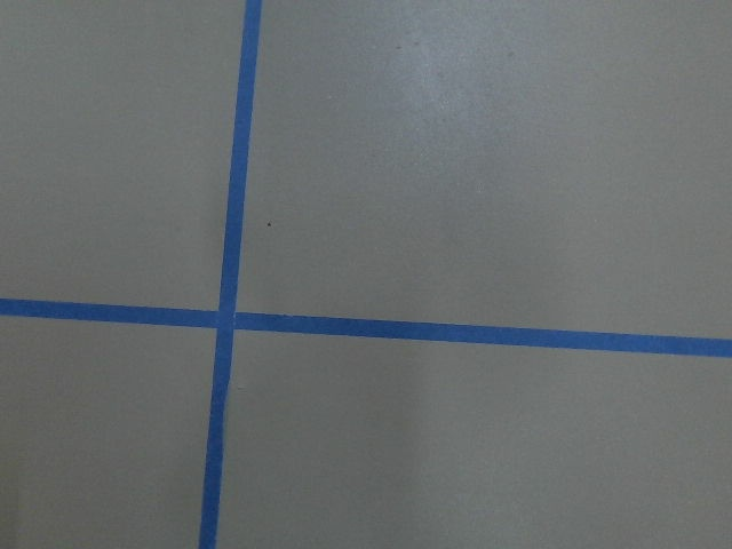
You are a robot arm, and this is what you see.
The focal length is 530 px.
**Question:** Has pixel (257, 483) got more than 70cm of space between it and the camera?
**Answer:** No.

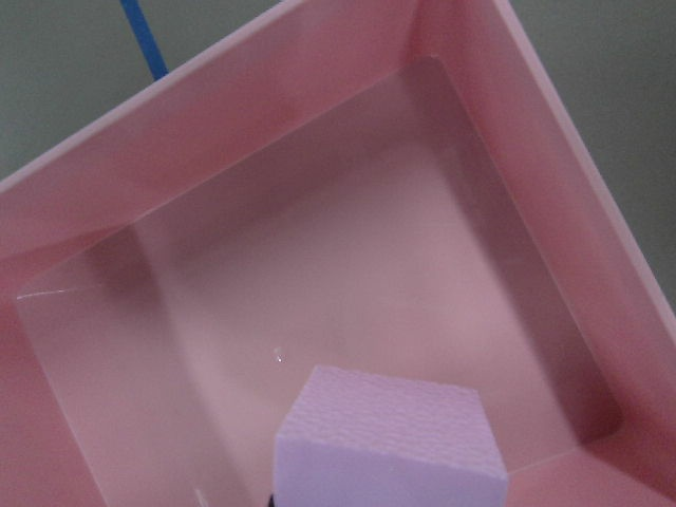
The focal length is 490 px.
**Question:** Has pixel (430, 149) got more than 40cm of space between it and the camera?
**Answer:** No.

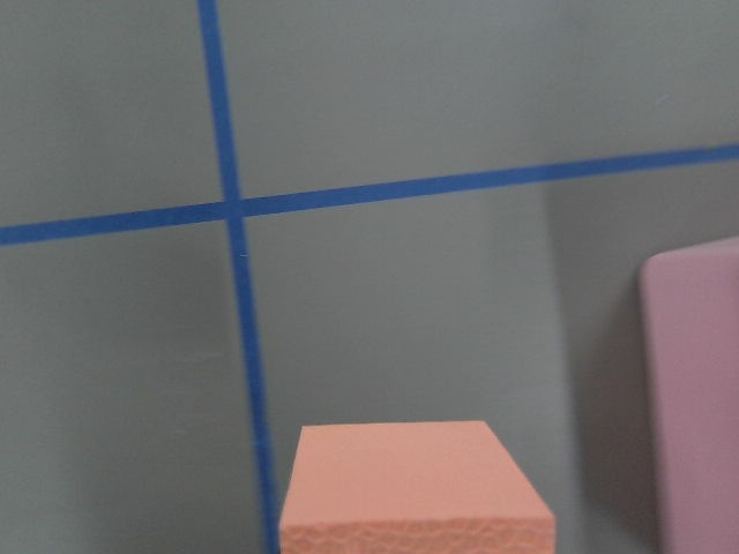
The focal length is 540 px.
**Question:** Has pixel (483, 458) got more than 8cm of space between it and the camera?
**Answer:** Yes.

